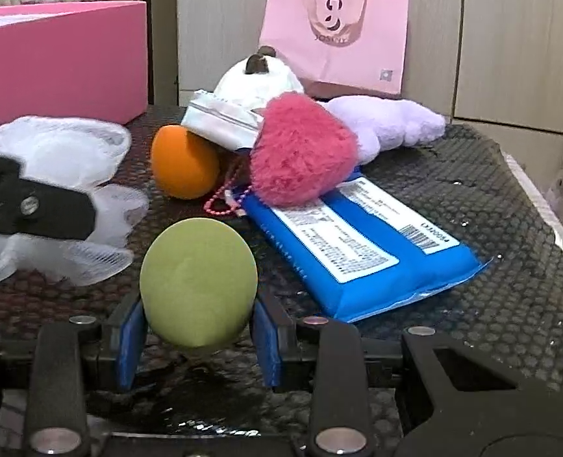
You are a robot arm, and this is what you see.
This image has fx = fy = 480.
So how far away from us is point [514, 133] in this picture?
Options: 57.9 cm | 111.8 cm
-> 111.8 cm
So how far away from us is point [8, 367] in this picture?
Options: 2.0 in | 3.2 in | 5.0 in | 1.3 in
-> 3.2 in
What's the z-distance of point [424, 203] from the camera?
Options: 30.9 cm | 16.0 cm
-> 30.9 cm
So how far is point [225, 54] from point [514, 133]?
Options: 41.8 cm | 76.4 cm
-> 76.4 cm
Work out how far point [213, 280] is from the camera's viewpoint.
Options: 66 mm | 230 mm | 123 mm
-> 123 mm
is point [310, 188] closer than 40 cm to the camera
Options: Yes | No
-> Yes
